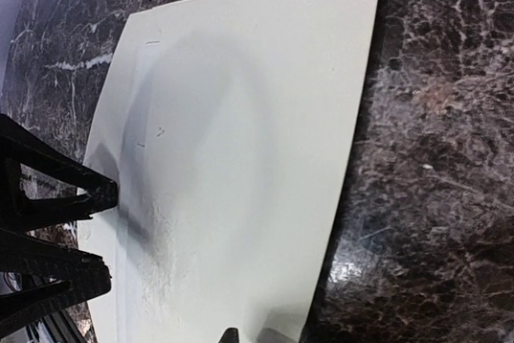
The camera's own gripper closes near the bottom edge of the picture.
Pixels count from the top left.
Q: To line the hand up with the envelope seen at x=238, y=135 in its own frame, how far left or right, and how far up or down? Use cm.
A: 1.0 centimetres to the left / 5.2 centimetres up
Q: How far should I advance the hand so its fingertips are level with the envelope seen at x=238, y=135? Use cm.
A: 4.0 centimetres
